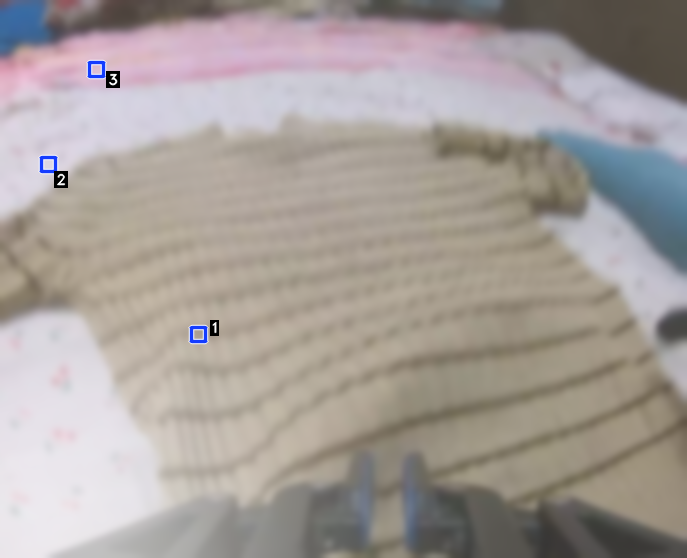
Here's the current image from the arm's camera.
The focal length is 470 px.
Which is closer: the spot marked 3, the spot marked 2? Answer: I'd say the spot marked 2.
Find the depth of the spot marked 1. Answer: Close to 256 mm.
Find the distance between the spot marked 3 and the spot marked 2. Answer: Approximately 436 mm.
